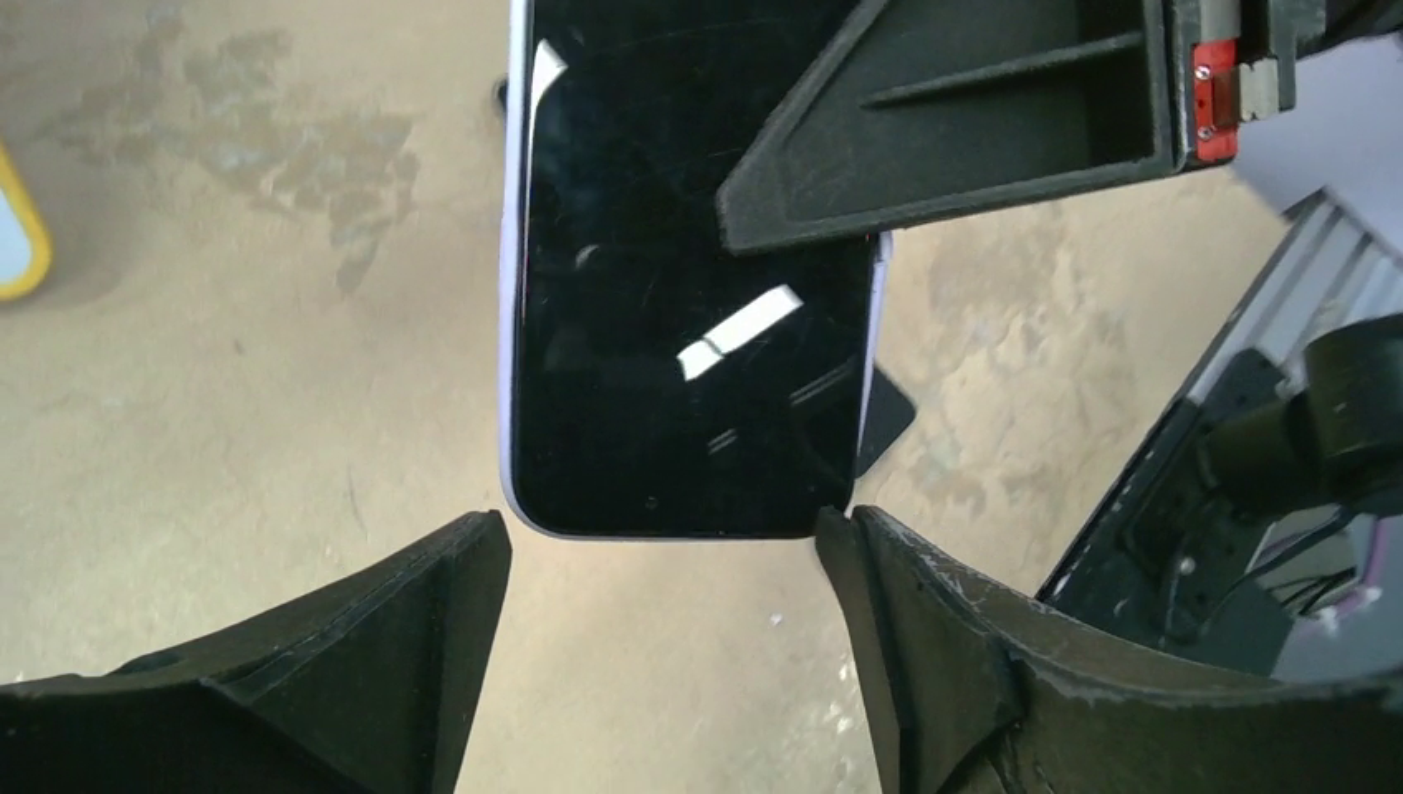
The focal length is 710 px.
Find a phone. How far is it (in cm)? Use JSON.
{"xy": [684, 371], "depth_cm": 14.0}
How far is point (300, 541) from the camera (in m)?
0.311
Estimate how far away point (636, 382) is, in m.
0.140
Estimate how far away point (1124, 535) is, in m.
0.409
